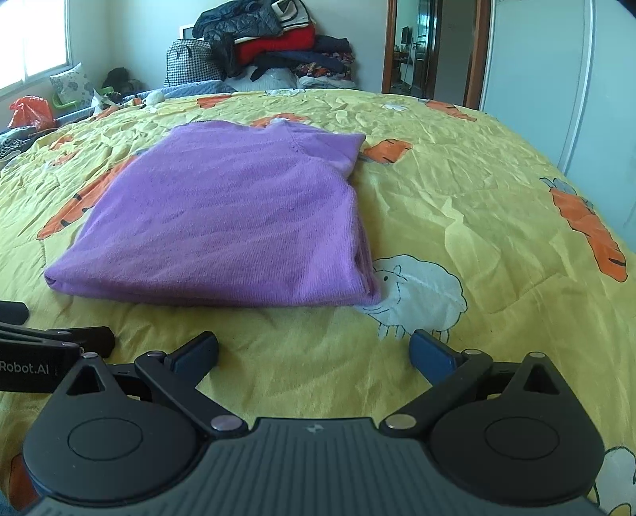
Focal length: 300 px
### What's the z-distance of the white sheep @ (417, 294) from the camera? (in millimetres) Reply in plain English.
Along the camera's viewing axis, the white sheep @ (417, 294) is 168 mm out.

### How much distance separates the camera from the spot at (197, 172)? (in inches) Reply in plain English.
The camera is separated from the spot at (197, 172) by 9.1 in.

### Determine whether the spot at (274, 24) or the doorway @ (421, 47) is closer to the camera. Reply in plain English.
Out of the spot at (274, 24) and the doorway @ (421, 47), closest to the camera is the spot at (274, 24).

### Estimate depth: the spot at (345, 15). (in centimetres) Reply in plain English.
The spot at (345, 15) is at a depth of 170.8 cm.

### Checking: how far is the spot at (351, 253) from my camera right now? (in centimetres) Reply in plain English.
From the viewpoint of this photo, the spot at (351, 253) is 15.0 cm away.

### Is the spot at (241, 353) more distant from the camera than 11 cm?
Yes

